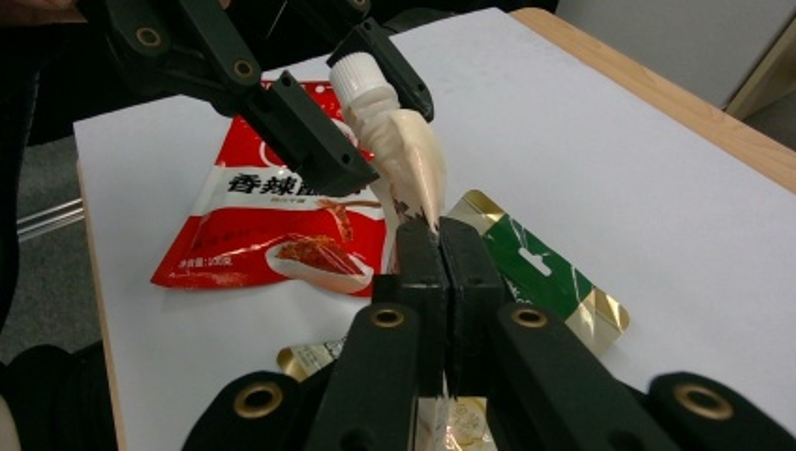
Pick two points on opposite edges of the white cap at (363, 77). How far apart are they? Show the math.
True span ~ 1.4 cm
Endpoints: (334, 86), (380, 72)
Span in the image = sqrt((380 - 334)**2 + (86 - 72)**2) = 48 px
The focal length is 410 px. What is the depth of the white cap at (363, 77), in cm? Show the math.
Distance = focal length * true span / span in the image = 410 * 1.4 / 48 = 12.0 cm
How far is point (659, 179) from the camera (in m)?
0.340
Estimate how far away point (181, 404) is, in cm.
23.2
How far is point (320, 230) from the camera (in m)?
0.278
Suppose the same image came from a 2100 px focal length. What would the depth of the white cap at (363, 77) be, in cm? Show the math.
Distance = focal length * true span / span in the image = 2100 * 1.4 / 48 = 61.2 cm
